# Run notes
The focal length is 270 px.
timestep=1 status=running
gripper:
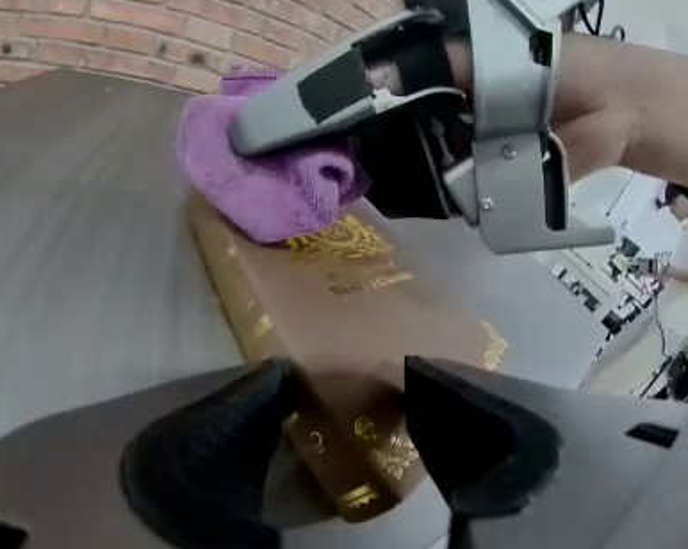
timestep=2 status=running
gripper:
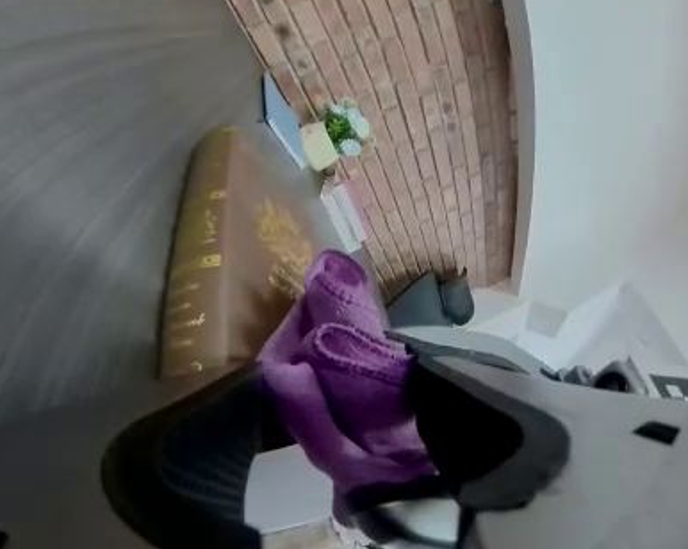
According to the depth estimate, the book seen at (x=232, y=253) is 13.3 cm from the camera.
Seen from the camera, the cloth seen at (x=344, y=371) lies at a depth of 9.3 cm.
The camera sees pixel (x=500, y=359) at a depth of 13.2 cm.
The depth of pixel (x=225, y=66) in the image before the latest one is 49.4 cm.
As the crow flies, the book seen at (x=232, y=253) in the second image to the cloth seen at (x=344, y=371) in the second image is 8.3 cm.
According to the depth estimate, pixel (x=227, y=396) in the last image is 7.2 cm from the camera.
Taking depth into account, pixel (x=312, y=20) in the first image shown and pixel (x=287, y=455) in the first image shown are 80.4 cm apart.
